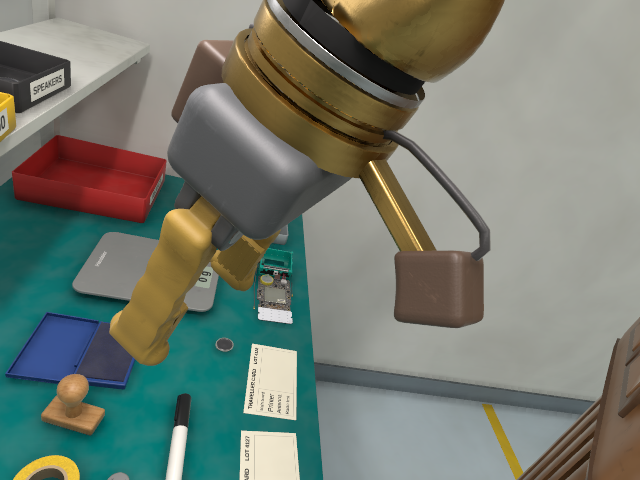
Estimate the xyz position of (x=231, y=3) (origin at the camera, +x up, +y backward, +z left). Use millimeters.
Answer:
(507, -888, 190)

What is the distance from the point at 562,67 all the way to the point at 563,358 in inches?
46.08

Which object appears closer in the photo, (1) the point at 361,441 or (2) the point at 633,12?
(2) the point at 633,12

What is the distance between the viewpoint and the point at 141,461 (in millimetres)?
488

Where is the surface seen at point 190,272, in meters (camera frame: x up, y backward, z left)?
(-0.012, -0.158, 0.049)

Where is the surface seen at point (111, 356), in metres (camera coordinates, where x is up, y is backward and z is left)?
(-0.162, -0.574, 0.289)

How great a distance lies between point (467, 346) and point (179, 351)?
1.25 m

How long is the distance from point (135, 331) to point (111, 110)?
976 millimetres

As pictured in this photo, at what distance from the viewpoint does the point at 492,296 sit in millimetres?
1438

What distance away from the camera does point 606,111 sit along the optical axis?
109.0 cm

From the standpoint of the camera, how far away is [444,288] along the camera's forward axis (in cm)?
12.7

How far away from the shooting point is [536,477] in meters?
0.58

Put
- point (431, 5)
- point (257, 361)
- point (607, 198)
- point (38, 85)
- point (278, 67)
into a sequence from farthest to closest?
point (607, 198)
point (257, 361)
point (38, 85)
point (278, 67)
point (431, 5)

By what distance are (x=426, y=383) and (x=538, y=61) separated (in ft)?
3.98

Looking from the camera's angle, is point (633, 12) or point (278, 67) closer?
point (278, 67)

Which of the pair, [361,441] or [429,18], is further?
[361,441]

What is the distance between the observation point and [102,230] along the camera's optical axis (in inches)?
31.66

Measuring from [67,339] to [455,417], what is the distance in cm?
150.9

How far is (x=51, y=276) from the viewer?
67.5 cm

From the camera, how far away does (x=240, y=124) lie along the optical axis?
0.411 feet

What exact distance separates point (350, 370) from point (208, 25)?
123.6cm

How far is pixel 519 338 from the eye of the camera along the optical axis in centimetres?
157.3

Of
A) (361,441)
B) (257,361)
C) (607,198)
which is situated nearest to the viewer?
(257,361)
